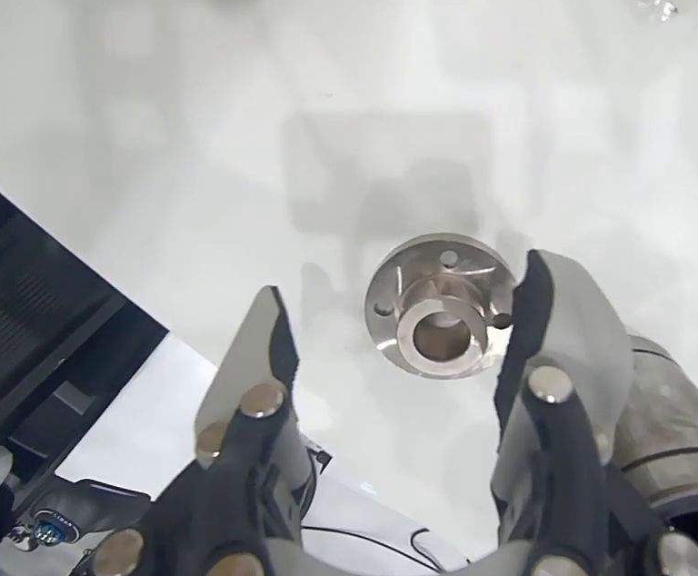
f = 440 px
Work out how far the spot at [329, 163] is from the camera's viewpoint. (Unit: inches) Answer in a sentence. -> The camera is 5.8 inches from the spot at [329, 163].
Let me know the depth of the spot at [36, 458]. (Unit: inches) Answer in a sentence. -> Its depth is about 29.0 inches.
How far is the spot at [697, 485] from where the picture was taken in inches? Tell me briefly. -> Around 3.4 inches.
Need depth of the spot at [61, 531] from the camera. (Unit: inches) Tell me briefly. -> Approximately 25.0 inches.
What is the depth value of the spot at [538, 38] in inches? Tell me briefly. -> Roughly 4.6 inches.
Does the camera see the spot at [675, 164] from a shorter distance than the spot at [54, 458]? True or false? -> true
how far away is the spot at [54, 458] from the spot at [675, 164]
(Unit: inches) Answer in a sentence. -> I get 28.8 inches.
